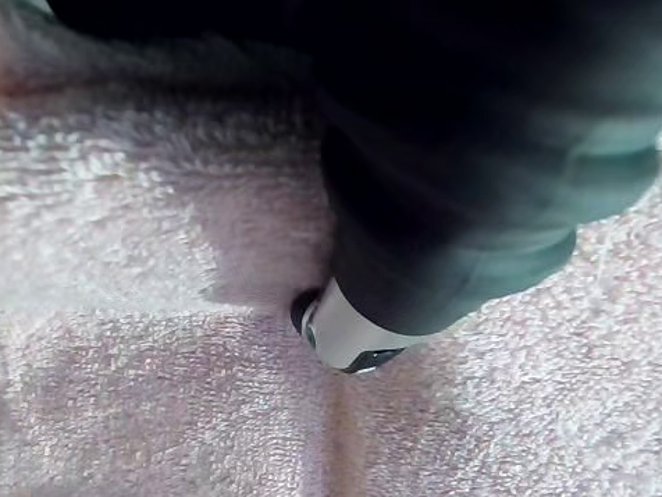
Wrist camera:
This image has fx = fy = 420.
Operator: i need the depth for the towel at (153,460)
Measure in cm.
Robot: Close to 12.4 cm.
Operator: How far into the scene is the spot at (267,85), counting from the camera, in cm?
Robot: Approximately 10.1 cm.
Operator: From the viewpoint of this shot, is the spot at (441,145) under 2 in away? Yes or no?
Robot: no
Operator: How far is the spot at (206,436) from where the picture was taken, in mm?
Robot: It's roughly 125 mm from the lens.
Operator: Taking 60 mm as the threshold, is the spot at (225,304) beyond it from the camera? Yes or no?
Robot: yes
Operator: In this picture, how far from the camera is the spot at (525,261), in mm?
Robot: The spot at (525,261) sits about 83 mm away.
